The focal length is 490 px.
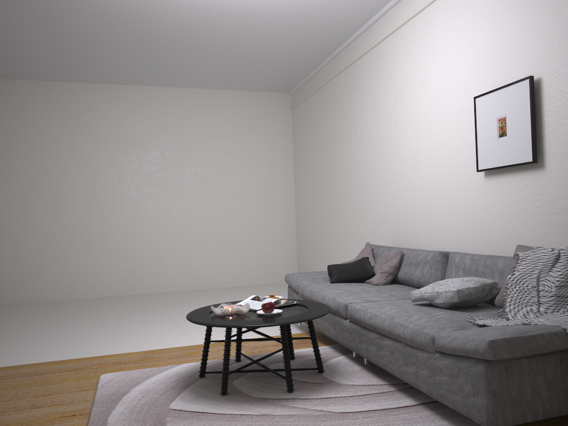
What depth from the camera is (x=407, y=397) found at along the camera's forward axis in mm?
2756

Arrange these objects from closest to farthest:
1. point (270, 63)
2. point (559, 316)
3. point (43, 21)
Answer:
point (559, 316)
point (43, 21)
point (270, 63)

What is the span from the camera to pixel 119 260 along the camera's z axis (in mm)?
7451

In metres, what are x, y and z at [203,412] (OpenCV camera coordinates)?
(-0.54, 1.07, 2.65)

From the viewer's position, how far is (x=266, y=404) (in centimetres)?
273

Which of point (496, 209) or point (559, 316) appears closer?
point (559, 316)

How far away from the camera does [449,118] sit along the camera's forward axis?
4177 mm

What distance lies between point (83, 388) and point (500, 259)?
9.25 ft

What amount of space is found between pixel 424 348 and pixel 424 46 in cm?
301

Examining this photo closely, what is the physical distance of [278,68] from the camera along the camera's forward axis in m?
7.00

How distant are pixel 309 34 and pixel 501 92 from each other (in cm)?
292

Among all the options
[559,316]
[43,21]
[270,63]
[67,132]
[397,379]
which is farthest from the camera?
[67,132]

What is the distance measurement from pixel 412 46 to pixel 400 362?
123 inches

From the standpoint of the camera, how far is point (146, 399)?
287 centimetres

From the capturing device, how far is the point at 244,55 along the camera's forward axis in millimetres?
6418

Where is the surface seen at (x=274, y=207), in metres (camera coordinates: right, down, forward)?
(-0.48, -0.10, 8.24)

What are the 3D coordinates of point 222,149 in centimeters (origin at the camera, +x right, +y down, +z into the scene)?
(-132, -104, 799)

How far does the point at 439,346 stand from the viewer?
7.77 feet

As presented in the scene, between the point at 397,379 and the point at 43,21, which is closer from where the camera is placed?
the point at 397,379

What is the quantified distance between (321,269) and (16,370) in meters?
4.33

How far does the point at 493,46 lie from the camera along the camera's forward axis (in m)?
3.63

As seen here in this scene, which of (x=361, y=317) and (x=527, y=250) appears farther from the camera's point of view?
(x=361, y=317)

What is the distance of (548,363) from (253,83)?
644cm
